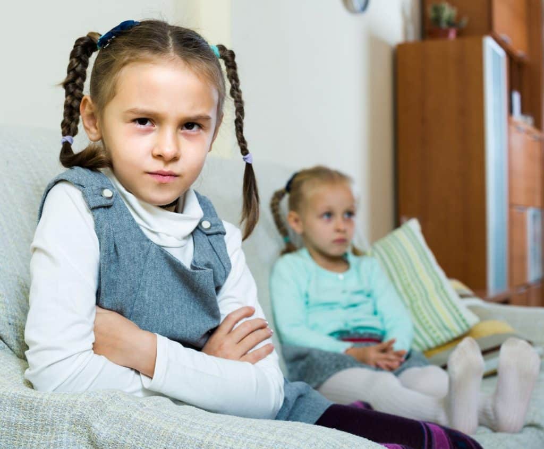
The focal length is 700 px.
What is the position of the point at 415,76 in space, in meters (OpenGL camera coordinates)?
(0.77, 0.79, -3.74)

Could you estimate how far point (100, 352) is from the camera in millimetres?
925

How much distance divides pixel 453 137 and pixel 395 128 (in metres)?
0.37

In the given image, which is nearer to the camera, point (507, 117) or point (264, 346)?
point (264, 346)

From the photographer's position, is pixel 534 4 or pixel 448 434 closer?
pixel 448 434

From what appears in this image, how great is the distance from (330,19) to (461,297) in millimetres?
1500

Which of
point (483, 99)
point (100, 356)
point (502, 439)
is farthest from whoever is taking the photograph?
point (483, 99)

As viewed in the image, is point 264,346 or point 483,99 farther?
point 483,99

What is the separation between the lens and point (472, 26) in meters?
3.90

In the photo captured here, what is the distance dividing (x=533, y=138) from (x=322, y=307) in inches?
132

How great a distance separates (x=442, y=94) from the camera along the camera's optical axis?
365cm

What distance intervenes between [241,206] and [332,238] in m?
0.34

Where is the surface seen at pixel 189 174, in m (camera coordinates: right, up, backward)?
(-0.12, 0.07, -1.01)

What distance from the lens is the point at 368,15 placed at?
3.49 m

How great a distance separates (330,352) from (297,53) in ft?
5.05

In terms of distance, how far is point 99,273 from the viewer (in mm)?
953

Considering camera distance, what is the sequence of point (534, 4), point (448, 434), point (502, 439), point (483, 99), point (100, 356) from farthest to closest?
point (534, 4), point (483, 99), point (502, 439), point (448, 434), point (100, 356)

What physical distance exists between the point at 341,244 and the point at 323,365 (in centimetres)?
41

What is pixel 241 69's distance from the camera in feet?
7.93

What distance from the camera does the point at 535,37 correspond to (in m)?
4.79

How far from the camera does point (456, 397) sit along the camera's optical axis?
51.3 inches

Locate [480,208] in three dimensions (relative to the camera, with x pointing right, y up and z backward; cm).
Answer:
(106, 8, -357)

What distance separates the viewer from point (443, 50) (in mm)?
3641
